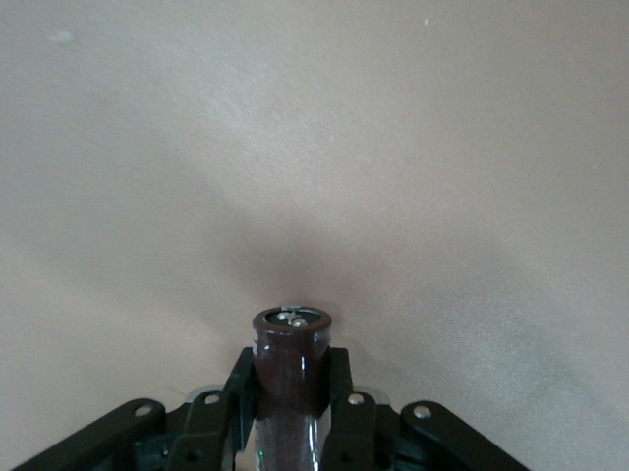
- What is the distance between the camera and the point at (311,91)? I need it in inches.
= 6.8
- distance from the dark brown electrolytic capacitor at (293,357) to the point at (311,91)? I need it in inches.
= 4.6
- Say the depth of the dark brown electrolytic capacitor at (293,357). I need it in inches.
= 5.1
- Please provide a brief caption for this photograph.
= Gripper holding a brown cylindrical component
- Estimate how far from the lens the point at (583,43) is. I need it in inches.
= 6.5
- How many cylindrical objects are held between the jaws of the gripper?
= One cylindrical object is held between the jaws.
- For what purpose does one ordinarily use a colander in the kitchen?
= A colander is ordinarily used to drain liquid from food such as pasta or washed vegetables.
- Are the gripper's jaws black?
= Yes, they are black.
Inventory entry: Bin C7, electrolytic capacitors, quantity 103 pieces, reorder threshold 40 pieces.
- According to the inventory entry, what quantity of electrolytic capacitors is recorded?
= The recorded quantity is 103 pieces.
